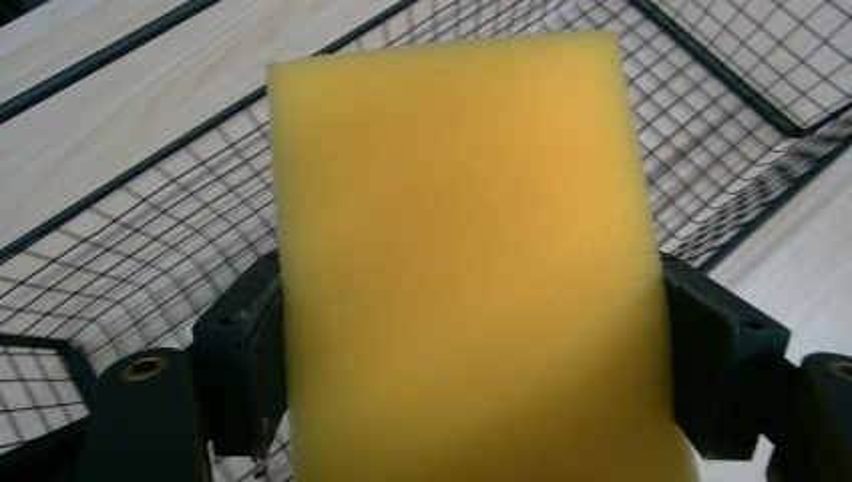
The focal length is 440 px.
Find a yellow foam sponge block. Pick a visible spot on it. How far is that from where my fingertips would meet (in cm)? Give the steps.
Where the fingertips would meet: at (463, 270), depth ≈ 11.4 cm
Yellow foam sponge block: at (477, 326), depth ≈ 7.6 cm
Forward = object depth - fingertip depth = 7.6 - 11.4 = -3.8 cm
Right of the fingertips ≈ -0.1 cm
Down from the fingertips ≈ 0.7 cm
Distance = sqrt(forward^2 + right^2 + down^2) = sqrt((-3.8)^2 + (-0.1)^2 + 0.7^2) = 3.9 cm
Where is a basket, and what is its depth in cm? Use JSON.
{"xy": [113, 276], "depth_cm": 21.7}
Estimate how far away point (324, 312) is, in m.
0.08
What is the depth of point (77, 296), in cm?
21.4
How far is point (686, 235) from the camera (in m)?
0.22
